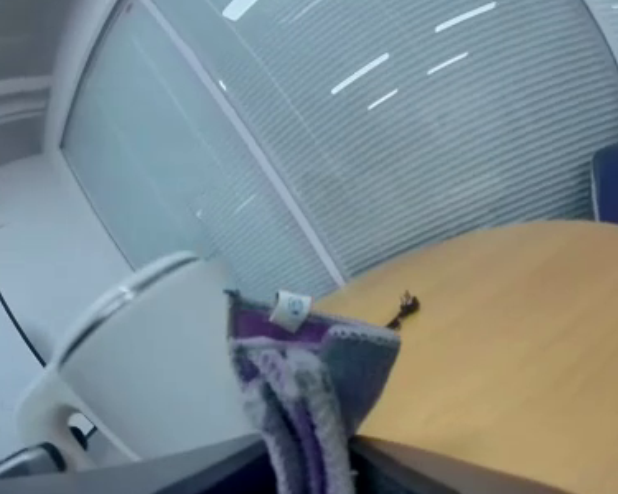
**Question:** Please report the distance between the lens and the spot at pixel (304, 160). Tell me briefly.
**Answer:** The spot at pixel (304, 160) sits 79.9 cm from the camera.

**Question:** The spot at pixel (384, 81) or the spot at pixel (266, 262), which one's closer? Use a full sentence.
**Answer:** Between the spot at pixel (266, 262) and the spot at pixel (384, 81), the one that comes first in depth is the spot at pixel (384, 81).

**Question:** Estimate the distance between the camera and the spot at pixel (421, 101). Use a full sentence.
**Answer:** The camera is separated from the spot at pixel (421, 101) by 62.2 cm.

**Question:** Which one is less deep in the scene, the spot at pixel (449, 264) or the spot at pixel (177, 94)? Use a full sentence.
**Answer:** Of the spot at pixel (449, 264) and the spot at pixel (177, 94), the shallower in depth is the spot at pixel (449, 264).

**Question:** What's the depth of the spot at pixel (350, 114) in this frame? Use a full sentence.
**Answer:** The spot at pixel (350, 114) is at a depth of 70.3 cm.

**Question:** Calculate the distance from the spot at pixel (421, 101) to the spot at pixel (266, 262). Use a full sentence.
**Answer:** The distance of the spot at pixel (421, 101) from the spot at pixel (266, 262) is about 74.3 cm.

